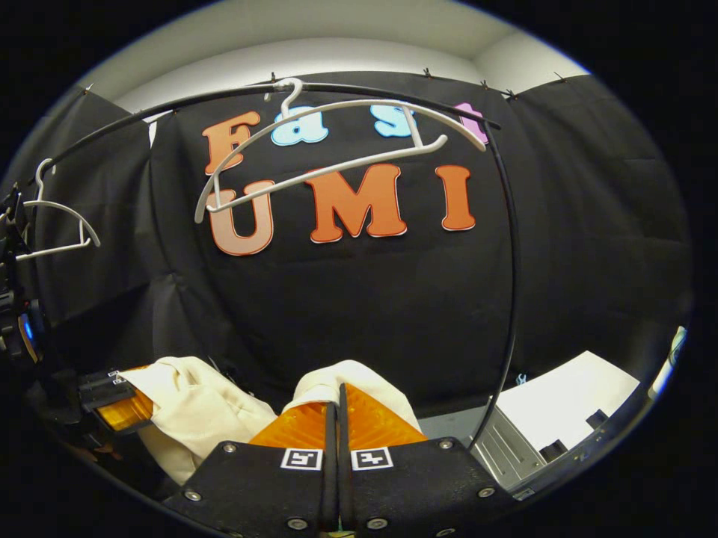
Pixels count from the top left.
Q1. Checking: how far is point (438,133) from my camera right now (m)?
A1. Approx. 0.886 m.

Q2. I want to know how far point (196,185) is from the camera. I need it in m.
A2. Approx. 0.793 m.

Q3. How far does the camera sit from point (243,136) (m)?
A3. Approx. 0.801 m.

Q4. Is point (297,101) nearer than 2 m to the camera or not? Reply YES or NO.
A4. YES.

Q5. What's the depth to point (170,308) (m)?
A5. Approx. 0.759 m.

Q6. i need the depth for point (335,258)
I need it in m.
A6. Approx. 0.919 m.

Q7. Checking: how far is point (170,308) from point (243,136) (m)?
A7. Approx. 0.900 m.

